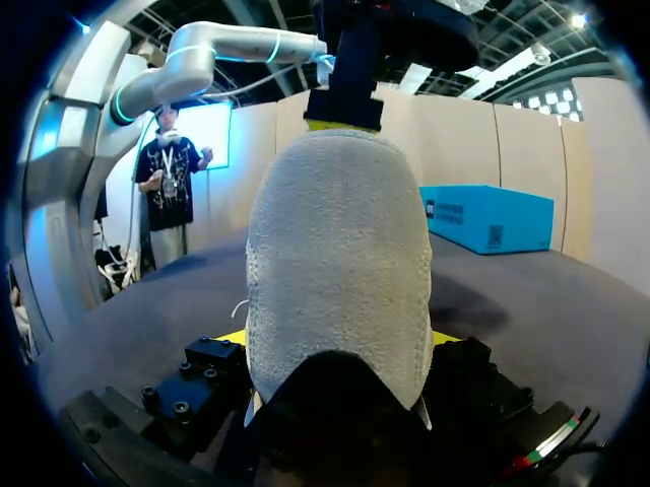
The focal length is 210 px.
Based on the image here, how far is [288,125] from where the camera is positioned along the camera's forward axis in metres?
1.678

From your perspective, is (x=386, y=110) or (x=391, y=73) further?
(x=391, y=73)

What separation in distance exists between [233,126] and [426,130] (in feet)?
5.768

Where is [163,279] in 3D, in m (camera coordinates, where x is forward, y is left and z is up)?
(0.262, 0.290, -0.049)

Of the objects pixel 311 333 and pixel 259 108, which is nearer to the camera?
pixel 311 333

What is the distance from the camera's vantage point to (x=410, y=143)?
158.7 centimetres

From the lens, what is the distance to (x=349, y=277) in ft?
0.205

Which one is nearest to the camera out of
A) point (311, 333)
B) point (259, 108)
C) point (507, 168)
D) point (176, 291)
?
point (311, 333)

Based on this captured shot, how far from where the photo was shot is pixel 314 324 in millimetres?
60

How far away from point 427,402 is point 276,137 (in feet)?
6.932

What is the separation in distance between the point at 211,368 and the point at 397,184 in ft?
0.315

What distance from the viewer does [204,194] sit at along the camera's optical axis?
5.186ft

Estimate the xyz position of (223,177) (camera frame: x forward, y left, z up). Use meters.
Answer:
(1.647, 1.037, 0.653)

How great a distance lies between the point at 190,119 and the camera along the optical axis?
1.359 m

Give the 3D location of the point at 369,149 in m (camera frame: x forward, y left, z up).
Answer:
(0.067, -0.010, 0.034)

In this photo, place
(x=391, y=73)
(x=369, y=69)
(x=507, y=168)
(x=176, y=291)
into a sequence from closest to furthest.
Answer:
(x=369, y=69) → (x=176, y=291) → (x=507, y=168) → (x=391, y=73)

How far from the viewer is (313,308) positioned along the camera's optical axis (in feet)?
0.201

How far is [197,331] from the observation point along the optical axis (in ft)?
0.505

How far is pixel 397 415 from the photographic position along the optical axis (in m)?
0.044

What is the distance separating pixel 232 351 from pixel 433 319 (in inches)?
6.80

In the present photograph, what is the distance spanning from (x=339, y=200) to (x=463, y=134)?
2052 mm

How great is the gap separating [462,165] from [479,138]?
351mm
